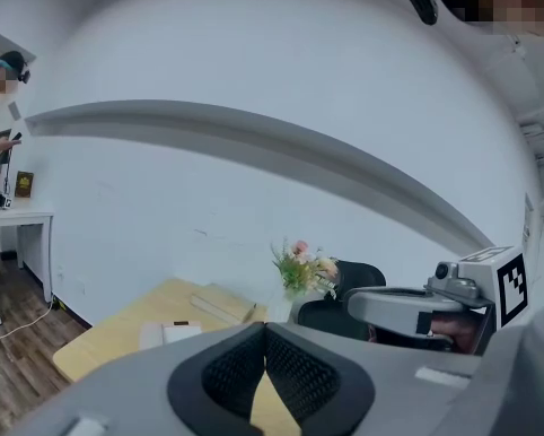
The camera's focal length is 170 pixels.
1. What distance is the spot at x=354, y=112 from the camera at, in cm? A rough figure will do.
61 centimetres
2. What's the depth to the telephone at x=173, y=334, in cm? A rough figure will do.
32 centimetres
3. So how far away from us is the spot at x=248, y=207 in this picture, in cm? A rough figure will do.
76 centimetres
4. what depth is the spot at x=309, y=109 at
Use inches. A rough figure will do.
24 inches
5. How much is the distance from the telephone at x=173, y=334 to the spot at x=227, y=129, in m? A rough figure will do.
0.84 metres
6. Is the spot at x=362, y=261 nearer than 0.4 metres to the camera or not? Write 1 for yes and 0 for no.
0
